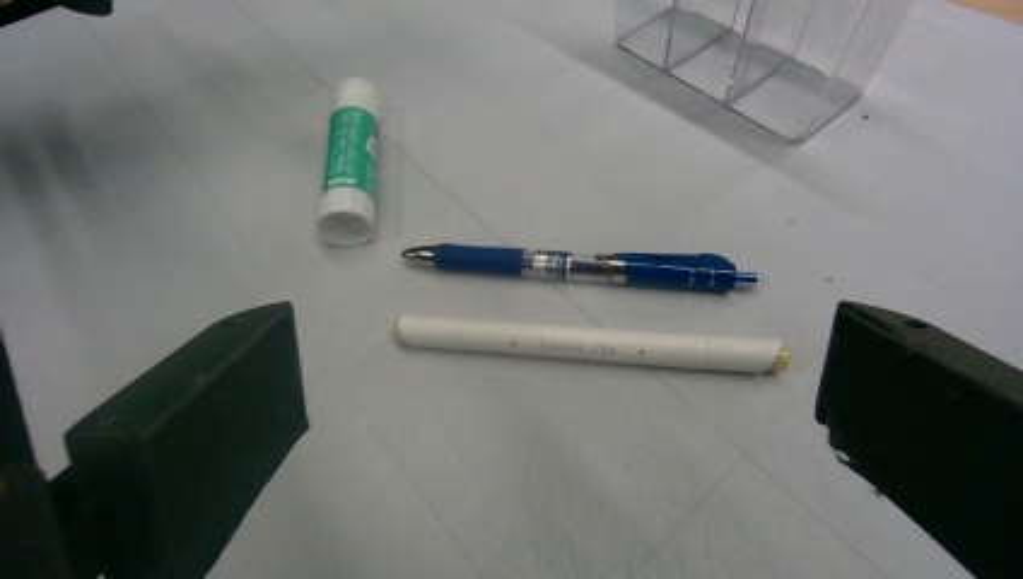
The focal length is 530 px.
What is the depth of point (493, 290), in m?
0.224
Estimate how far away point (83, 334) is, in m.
0.234
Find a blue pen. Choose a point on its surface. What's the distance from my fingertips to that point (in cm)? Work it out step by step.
Where the fingertips would meet: at (552, 319), depth ~ 11.2 cm
Blue pen: at (585, 266), depth ~ 21.7 cm
Forward = object depth - fingertip depth = 21.7 - 11.2 = 10.5 cm
Right of the fingertips ~ 2.2 cm
Down from the fingertips ~ -1.6 cm
Straight-line distance = sqrt(forward**2 + right**2 + down**2) = sqrt(10.5**2 + 2.2**2 + (-1.6)**2) = 10.8 cm
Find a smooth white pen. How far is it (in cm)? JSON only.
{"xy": [589, 346], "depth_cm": 19.4}
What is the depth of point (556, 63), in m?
0.307
